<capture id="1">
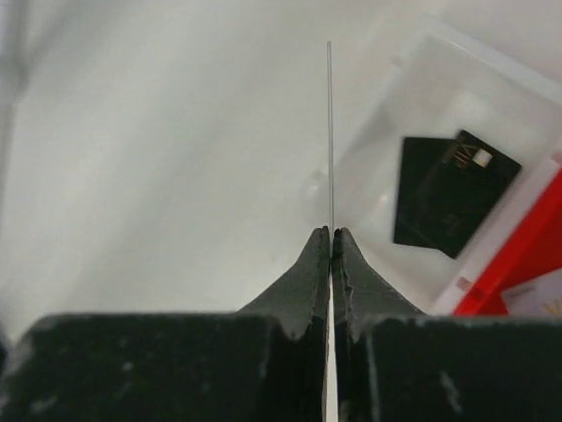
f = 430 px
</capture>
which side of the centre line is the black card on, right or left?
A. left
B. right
B
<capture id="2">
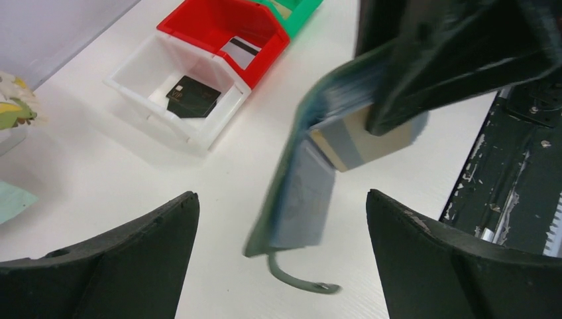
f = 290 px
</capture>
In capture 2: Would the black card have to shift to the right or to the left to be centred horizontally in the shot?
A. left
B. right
B
